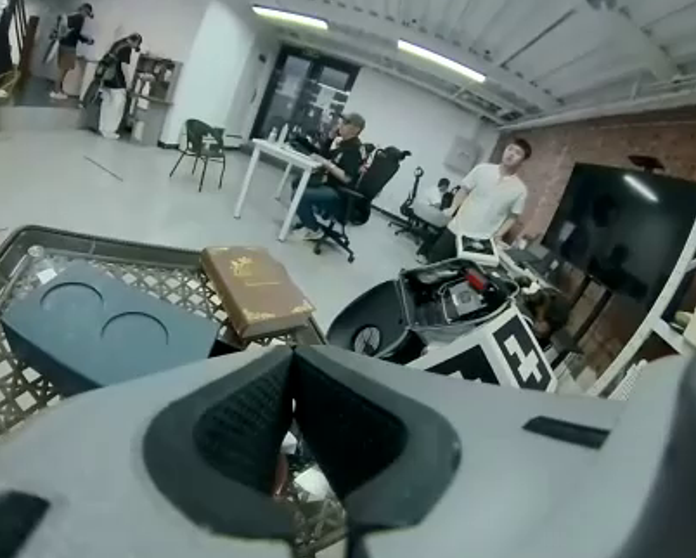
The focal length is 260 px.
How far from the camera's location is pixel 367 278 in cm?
249.5

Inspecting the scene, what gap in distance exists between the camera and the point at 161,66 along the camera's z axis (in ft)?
7.49

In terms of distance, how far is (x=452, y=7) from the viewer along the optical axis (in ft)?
6.18

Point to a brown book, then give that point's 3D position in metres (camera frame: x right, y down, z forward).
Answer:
[257,285], at (-0.170, 0.015, 0.479)

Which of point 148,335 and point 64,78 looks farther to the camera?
point 64,78

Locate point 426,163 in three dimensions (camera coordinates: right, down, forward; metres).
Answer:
(1.520, -2.047, 4.534)

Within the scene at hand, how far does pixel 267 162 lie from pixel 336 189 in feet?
10.51

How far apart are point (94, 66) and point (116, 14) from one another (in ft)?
3.35

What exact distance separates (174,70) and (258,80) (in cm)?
208.5

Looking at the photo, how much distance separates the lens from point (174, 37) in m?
2.13

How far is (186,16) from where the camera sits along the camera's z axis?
2000mm

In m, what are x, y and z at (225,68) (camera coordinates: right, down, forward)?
(-1.900, -3.429, 3.075)

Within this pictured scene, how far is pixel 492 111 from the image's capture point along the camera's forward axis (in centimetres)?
396.2

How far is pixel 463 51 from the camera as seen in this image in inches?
106.23

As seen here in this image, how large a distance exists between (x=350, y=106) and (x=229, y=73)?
2.28 m

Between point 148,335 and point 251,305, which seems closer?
point 148,335

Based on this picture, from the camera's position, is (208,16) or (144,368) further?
(208,16)

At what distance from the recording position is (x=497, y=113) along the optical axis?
12.901ft
